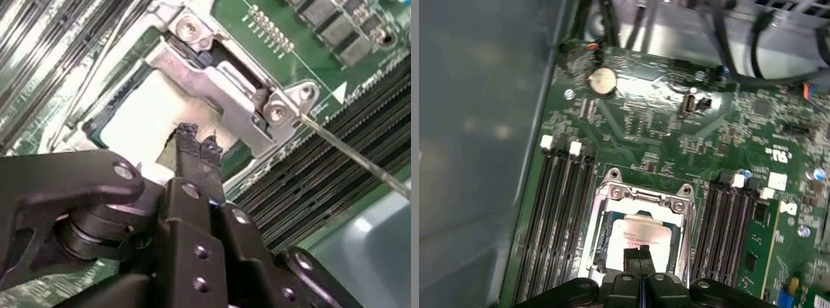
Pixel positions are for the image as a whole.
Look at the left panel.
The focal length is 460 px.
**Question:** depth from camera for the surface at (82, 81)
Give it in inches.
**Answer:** The surface at (82, 81) sits about 6.7 inches away.

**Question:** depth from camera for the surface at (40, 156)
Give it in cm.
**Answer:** It's roughly 9.8 centimetres from the lens.

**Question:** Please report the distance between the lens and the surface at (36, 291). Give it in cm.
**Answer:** The camera is 22.2 centimetres from the surface at (36, 291).

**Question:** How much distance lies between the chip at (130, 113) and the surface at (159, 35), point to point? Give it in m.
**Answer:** ~0.030 metres

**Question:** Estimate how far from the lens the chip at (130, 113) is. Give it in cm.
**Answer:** It's roughly 17.0 centimetres from the lens.

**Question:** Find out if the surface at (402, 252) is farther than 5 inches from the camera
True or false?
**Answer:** True.

